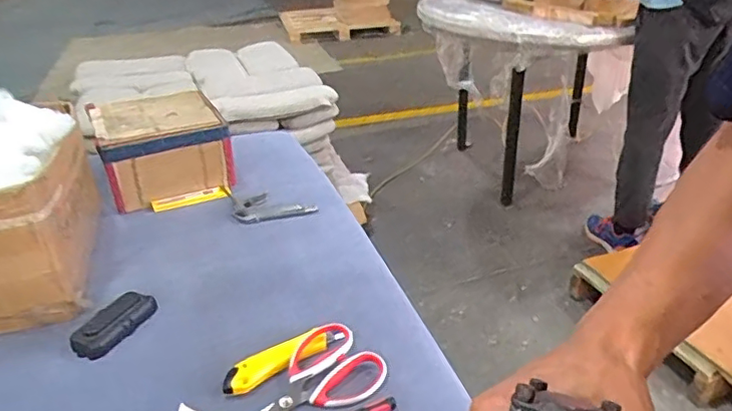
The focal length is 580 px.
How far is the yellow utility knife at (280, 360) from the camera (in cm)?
67.9
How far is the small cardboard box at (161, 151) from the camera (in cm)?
107.3
